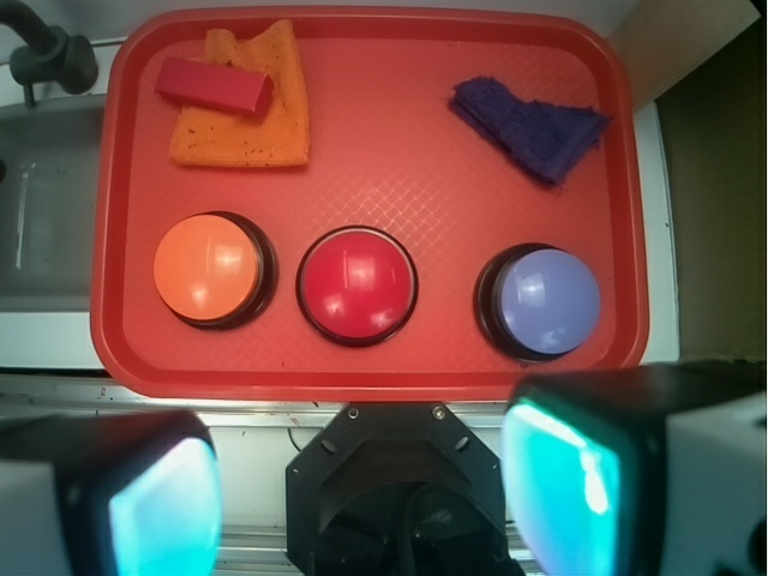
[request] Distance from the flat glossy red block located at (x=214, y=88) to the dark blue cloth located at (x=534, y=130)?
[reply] The distance is about 23.2 cm.
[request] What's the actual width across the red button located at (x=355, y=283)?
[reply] Approximately 8.0 cm.
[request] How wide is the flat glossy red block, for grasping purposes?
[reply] Somewhere near 3.2 cm.
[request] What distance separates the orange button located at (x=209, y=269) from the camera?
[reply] Somewhere near 25.4 cm.
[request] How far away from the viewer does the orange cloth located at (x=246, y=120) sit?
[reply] Roughly 28.5 cm from the viewpoint.
